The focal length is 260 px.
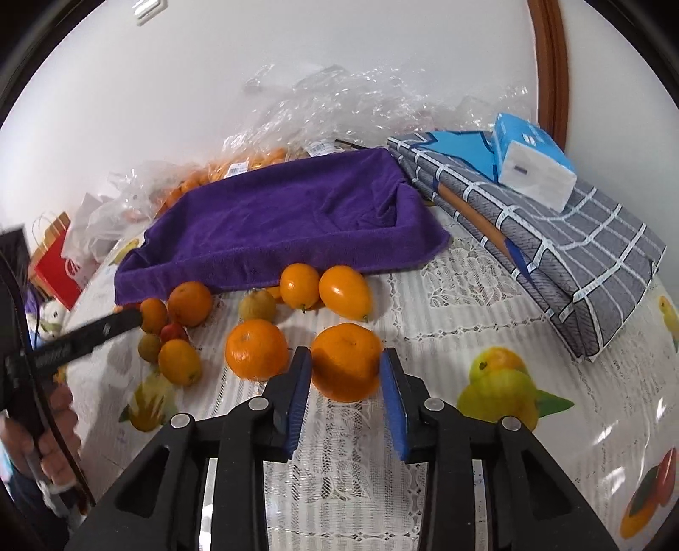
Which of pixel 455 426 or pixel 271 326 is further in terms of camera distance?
pixel 271 326

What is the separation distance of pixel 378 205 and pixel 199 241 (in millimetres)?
223

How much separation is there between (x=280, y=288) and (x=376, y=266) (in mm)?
73

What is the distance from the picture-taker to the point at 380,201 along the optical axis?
0.804 ft

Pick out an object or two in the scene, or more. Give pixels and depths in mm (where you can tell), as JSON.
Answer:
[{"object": "egg-shaped orange fruit", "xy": [345, 291], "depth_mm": 167}, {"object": "lace tablecloth", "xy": [467, 305]}]

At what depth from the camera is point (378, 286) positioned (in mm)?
197

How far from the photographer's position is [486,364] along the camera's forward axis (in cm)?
13.7

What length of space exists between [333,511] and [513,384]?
12.2 centimetres

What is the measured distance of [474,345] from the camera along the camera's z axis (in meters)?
0.148

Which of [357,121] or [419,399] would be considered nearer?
[419,399]

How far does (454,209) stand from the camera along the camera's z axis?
229mm

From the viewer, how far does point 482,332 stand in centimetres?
15.2

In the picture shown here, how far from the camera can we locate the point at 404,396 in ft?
0.255

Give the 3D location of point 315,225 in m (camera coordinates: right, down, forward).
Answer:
(-0.029, -0.064, 0.259)

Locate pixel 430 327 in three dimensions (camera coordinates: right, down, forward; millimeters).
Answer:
(56, 26, 164)

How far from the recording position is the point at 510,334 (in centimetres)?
14.7

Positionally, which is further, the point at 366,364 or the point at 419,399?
the point at 366,364

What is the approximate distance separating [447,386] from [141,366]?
24.8 cm
